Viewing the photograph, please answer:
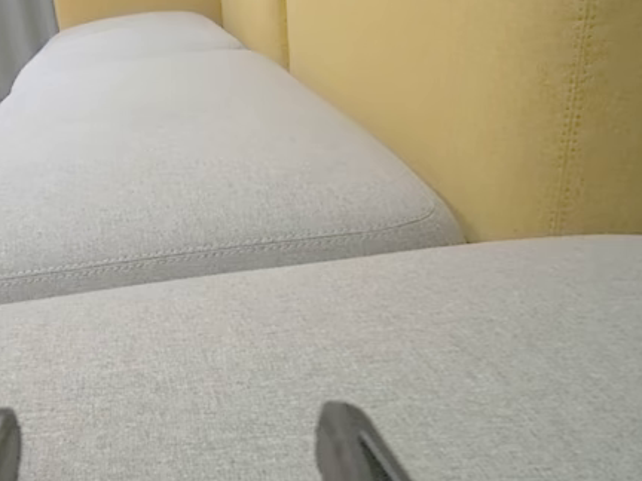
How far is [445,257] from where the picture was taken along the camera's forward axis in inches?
18.92

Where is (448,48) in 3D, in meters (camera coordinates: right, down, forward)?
(0.112, -0.175, 0.764)

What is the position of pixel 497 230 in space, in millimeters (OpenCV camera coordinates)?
(146, -5, 682)

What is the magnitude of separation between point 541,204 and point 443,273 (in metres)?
0.225

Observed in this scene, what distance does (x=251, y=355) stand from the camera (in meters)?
0.340

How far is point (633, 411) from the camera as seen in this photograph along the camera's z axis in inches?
11.97

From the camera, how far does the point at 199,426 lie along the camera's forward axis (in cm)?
28.5

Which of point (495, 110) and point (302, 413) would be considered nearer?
point (302, 413)

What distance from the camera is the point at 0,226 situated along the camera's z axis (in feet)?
2.056

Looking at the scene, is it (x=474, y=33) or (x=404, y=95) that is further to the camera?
(x=404, y=95)

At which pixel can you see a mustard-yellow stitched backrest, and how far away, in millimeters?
(615, 0), 579 millimeters

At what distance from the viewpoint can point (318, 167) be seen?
72.4cm

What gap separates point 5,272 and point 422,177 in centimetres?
43.8

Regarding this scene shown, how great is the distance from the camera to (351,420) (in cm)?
10.2

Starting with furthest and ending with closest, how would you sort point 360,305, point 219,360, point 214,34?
point 214,34 → point 360,305 → point 219,360

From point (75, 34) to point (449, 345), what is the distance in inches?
87.16

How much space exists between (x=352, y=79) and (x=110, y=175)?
0.489 m

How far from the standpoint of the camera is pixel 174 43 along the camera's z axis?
5.752 ft
